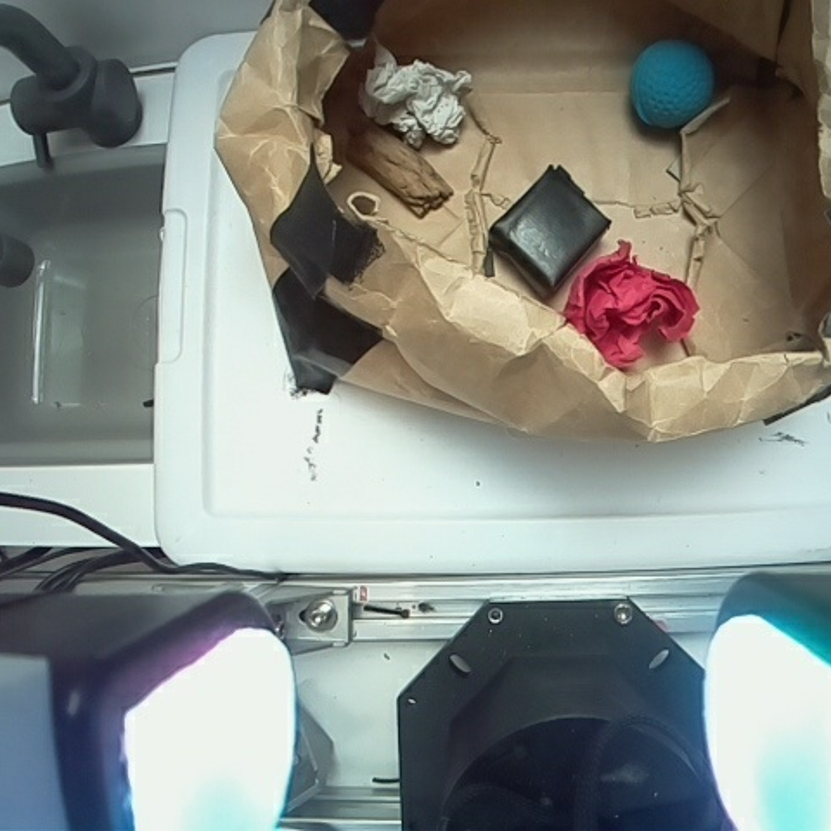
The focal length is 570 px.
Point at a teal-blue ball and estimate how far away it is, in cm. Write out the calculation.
Location: (672, 73)
Edges: (671, 40), (671, 127)
Apparent span = 127 - 40 = 87 px
Actual span: about 4.1 cm
Distance = focal length * actual span / apparent span = 570 * 4.1 / 87 = 26.9 cm
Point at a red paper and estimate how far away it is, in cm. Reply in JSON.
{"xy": [622, 302], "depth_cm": 26.7}
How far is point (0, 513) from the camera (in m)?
0.314
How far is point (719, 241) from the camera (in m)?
0.290
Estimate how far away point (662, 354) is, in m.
0.287
